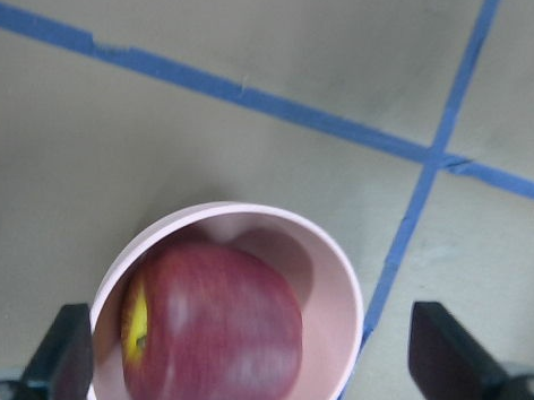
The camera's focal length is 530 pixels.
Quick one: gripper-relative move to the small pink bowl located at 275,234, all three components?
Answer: 0.016 m to the right; 0.001 m up; 0.086 m forward
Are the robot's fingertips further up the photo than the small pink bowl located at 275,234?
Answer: no
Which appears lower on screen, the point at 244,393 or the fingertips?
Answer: the point at 244,393
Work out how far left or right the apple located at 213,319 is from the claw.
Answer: 0.012 m to the left
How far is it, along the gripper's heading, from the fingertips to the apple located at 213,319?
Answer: 0.052 m
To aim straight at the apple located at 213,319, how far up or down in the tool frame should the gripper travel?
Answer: 0.025 m down
